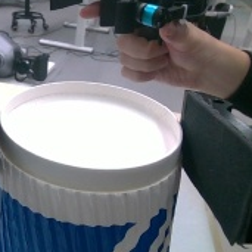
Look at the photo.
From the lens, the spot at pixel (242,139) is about 0.083 m away.
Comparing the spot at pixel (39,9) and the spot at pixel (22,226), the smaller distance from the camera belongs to the spot at pixel (22,226).
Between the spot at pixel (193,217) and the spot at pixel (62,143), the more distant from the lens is the spot at pixel (193,217).
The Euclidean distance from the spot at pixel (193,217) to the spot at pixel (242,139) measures 0.356 m.
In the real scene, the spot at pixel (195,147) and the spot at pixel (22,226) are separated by 0.056 m, point to point.
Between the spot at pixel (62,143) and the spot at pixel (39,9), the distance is 4.022 m.
